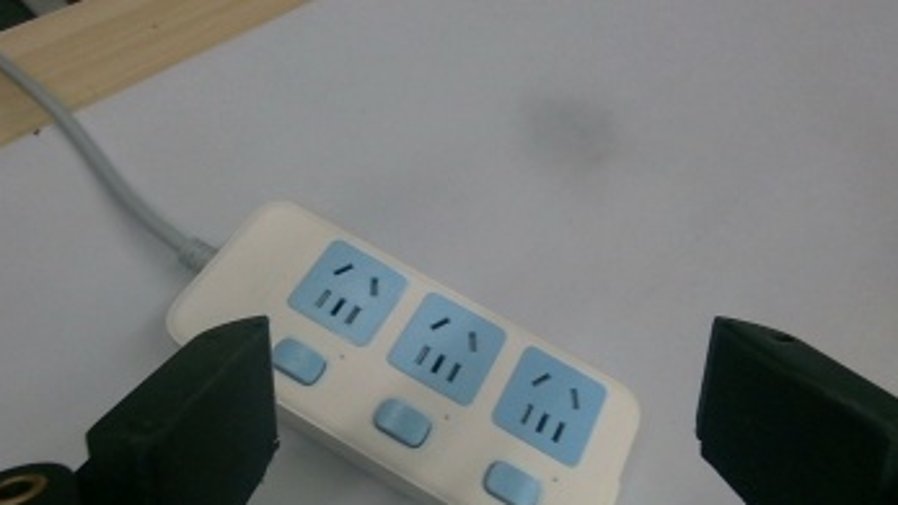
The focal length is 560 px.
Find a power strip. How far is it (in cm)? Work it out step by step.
Position in the image: (430, 392)
Endpoints: (209, 268), (615, 496)
Size in pixels = sqrt((615 - 209)^2 + (496 - 268)^2) = 466 px
Physical size ≈ 16.4 cm
Depth = focal length * physical size / size in pixels = 560 * 16.4 / 466 = 19.7 cm
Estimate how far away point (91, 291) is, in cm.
22.4
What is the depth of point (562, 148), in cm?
29.2
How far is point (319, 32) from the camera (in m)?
0.303
